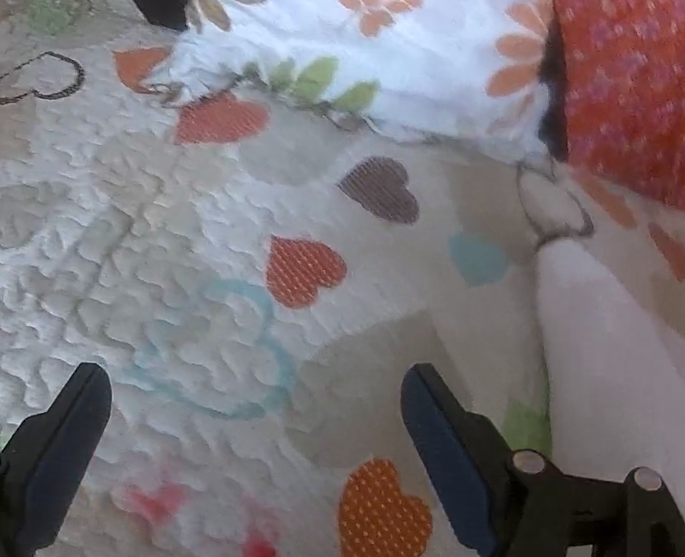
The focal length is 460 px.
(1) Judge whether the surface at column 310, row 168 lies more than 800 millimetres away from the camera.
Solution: Nope.
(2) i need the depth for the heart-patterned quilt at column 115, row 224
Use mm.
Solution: 279
